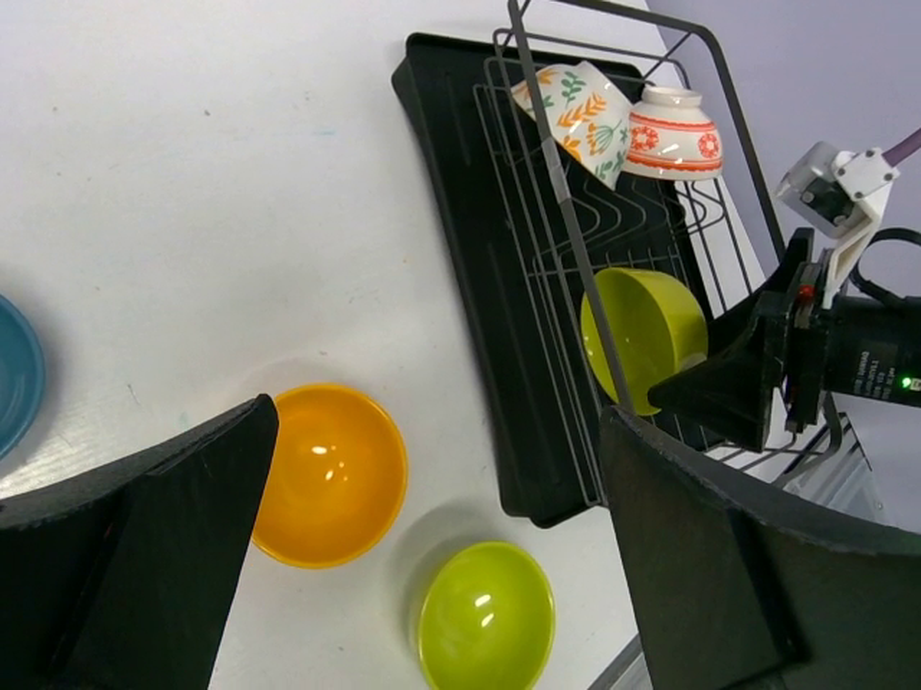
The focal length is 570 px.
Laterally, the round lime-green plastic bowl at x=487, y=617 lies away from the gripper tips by 2.7cm to the right.
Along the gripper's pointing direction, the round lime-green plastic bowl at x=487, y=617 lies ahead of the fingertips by 3.1cm.
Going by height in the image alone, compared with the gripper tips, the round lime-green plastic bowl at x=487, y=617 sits lower.
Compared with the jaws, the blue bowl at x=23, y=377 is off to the left.
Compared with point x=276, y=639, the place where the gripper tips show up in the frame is higher.
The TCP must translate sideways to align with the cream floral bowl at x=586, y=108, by 9.4cm to the right.
